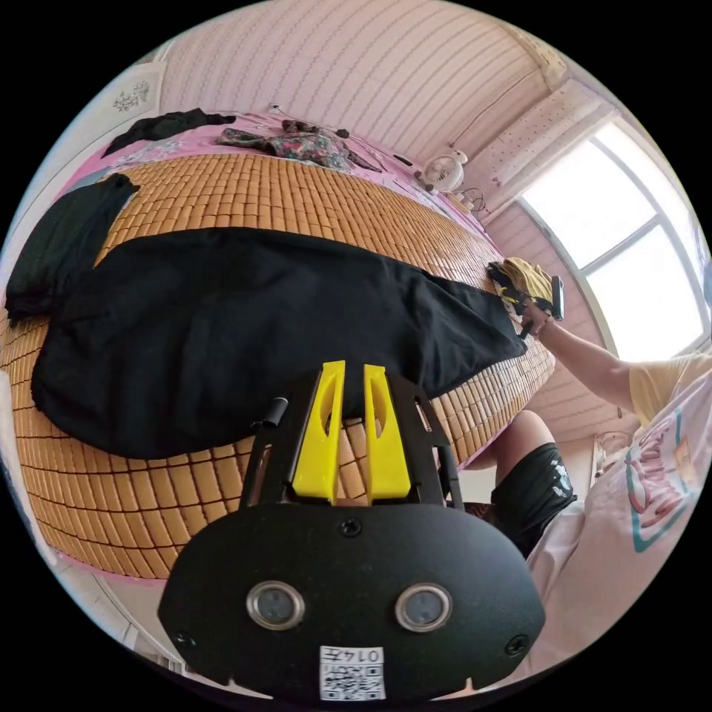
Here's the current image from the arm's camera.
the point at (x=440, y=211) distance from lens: 78 cm
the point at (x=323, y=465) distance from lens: 7 cm
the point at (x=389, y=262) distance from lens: 37 cm
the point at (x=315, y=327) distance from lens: 24 cm
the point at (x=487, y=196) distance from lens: 128 cm
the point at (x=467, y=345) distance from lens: 38 cm
